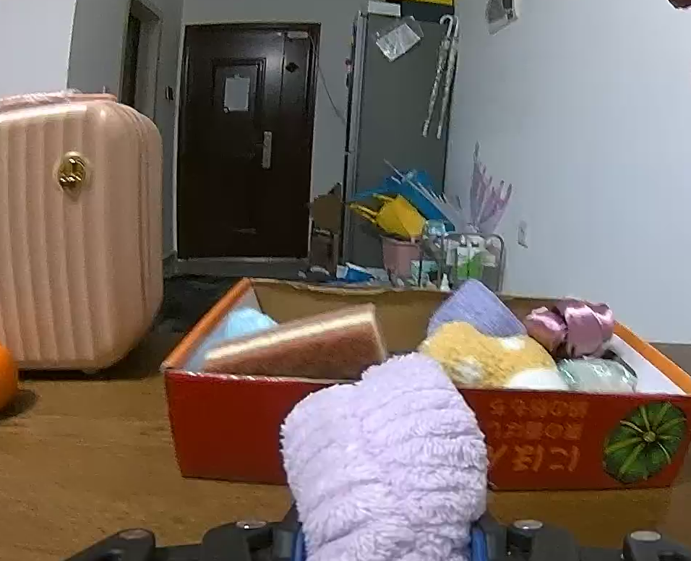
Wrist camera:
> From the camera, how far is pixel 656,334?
1.03 m
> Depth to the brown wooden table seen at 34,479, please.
0.28 m
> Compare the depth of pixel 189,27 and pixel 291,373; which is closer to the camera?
pixel 291,373
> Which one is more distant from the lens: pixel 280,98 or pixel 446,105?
pixel 280,98
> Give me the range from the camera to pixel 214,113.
4.39 m
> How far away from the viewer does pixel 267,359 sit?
0.28 m
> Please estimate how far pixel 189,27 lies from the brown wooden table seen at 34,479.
4.70 m
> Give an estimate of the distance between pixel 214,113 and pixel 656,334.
4.11 m
